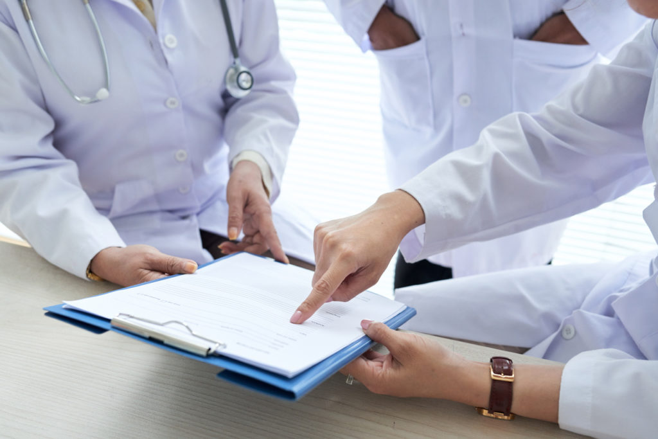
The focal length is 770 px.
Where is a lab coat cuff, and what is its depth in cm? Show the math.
Location: (433, 221)
Opposite edges: (423, 258), (426, 170)
Span in the image = sqrt((426 - 423)**2 + (258 - 170)**2) = 88 px
Actual span ~ 9.8 cm
Distance = focal length * actual span / span in the image = 770 * 9.8 / 88 = 85.8 cm
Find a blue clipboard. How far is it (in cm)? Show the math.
Location: (239, 367)
Opposite edges: (47, 314), (407, 320)
Span in the image = sqrt((407 - 47)**2 + (320 - 314)**2) = 360 px
Actual span ~ 28.6 cm
Distance = focal length * actual span / span in the image = 770 * 28.6 / 360 = 61.2 cm
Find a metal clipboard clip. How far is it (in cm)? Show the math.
Location: (166, 336)
Opposite edges: (110, 321), (224, 348)
Span in the image = sqrt((224 - 110)**2 + (348 - 321)**2) = 117 px
Actual span ~ 9.6 cm
Distance = focal length * actual span / span in the image = 770 * 9.6 / 117 = 63.2 cm
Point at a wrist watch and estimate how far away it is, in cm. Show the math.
Location: (500, 389)
Opposite edges: (497, 418), (502, 357)
Span in the image = sqrt((502 - 497)**2 + (418 - 357)**2) = 61 px
Actual span ~ 5.6 cm
Distance = focal length * actual span / span in the image = 770 * 5.6 / 61 = 70.7 cm
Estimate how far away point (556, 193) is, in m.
0.889
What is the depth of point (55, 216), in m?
0.895
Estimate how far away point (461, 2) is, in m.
1.047
